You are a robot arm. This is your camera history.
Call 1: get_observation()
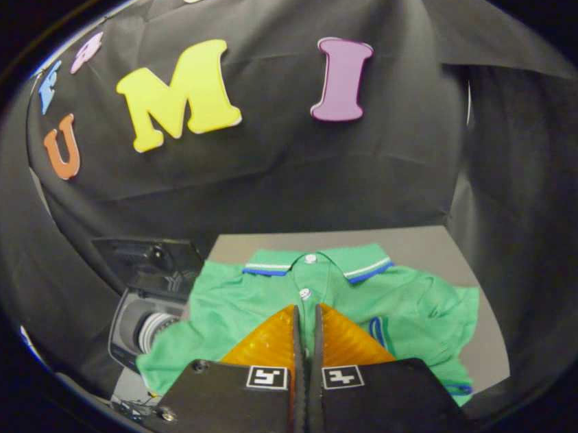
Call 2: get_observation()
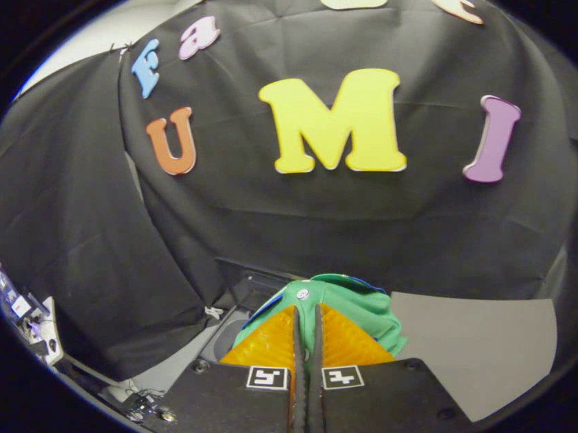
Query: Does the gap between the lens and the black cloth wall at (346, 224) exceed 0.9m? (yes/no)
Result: no
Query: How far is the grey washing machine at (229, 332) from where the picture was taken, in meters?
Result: 0.542
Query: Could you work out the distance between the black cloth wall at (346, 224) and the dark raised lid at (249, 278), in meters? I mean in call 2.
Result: 0.353
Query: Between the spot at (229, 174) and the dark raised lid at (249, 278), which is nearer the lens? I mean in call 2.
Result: dark raised lid at (249, 278)
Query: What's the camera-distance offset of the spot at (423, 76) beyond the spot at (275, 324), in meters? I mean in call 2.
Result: 0.226
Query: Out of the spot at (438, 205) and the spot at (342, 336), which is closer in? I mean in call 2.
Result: spot at (342, 336)
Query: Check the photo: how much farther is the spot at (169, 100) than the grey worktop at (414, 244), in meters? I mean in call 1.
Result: 0.181
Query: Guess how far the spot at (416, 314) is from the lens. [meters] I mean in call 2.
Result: 0.533
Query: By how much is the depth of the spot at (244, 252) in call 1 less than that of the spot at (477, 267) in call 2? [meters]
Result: 0.200
